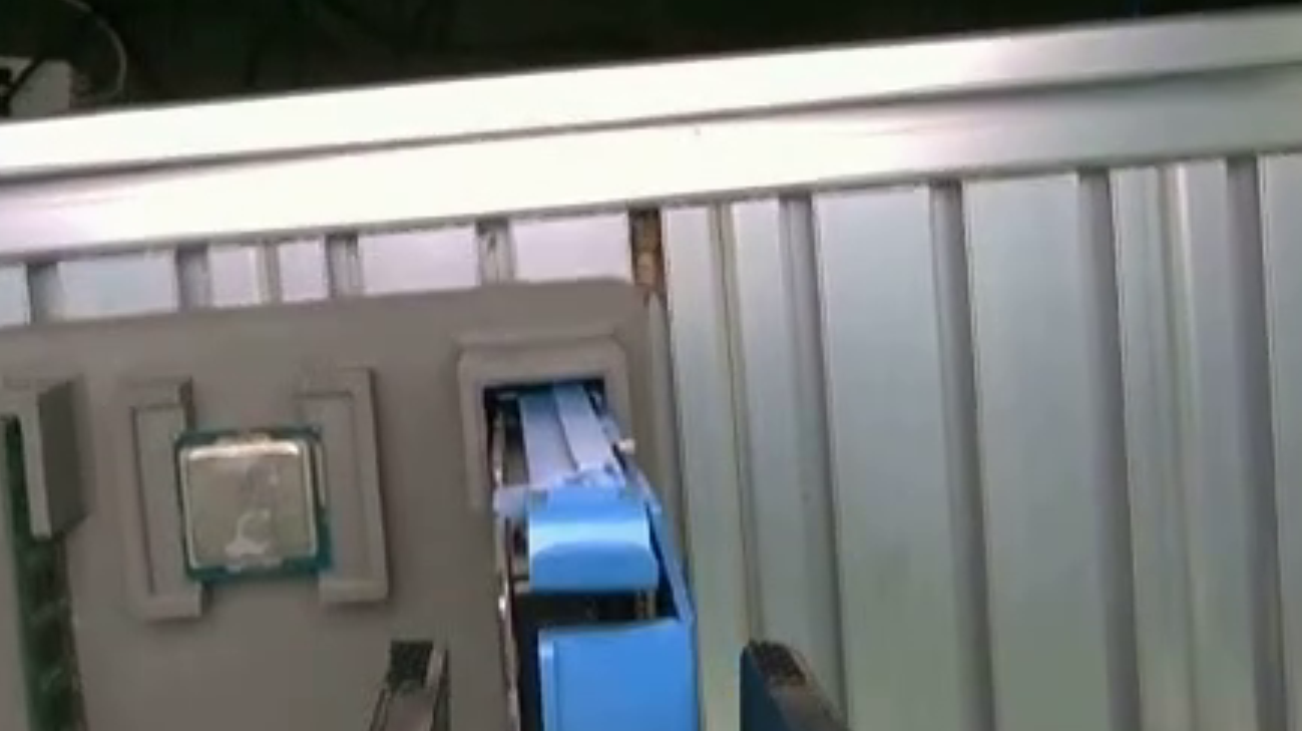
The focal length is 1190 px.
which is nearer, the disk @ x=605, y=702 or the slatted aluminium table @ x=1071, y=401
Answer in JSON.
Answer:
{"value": "disk"}
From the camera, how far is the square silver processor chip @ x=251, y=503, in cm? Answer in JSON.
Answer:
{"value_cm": 29.4}
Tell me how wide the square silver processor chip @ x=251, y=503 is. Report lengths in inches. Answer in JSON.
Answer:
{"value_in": 1.4}
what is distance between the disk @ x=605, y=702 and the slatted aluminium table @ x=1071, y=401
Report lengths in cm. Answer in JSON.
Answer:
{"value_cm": 21.0}
